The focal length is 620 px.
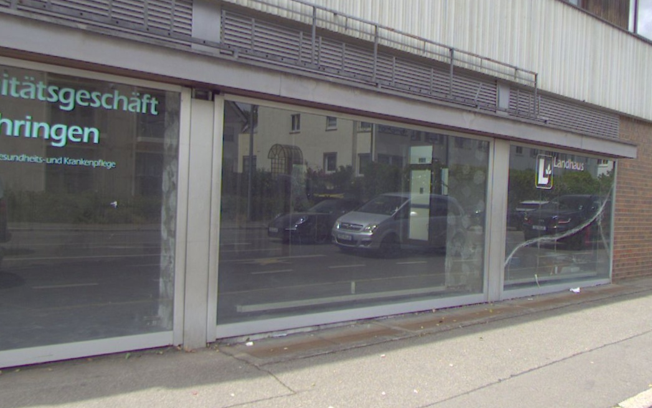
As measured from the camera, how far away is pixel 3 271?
8858 mm

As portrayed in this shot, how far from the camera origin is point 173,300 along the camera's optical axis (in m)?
5.64

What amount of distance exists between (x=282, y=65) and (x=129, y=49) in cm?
148

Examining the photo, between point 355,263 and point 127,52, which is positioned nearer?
point 127,52

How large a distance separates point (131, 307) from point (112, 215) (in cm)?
479

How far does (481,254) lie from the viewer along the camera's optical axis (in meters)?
8.94

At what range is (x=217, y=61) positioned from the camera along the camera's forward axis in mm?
5352

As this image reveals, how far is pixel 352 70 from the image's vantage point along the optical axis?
6573 millimetres

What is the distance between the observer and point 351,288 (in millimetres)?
8706

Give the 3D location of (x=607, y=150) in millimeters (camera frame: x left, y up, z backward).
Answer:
(-4786, 887, -10752)

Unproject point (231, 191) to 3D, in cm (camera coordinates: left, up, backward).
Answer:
(228, 30, -1486)

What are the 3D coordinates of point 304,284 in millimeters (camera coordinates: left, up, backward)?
(307, -1103, -8768)

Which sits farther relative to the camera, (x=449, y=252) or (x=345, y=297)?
(x=449, y=252)

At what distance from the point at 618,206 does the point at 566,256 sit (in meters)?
1.83

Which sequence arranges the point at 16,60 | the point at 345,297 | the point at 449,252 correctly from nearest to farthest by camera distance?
the point at 16,60 < the point at 345,297 < the point at 449,252

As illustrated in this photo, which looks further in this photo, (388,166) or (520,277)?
(388,166)

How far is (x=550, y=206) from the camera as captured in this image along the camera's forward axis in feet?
49.3

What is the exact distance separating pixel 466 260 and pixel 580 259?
4.28 metres

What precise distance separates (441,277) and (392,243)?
771 cm

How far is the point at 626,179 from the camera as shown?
11741mm

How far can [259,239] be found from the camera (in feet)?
42.1

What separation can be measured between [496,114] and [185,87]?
4.38 m

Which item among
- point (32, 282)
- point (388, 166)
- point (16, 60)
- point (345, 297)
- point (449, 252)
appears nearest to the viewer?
point (16, 60)
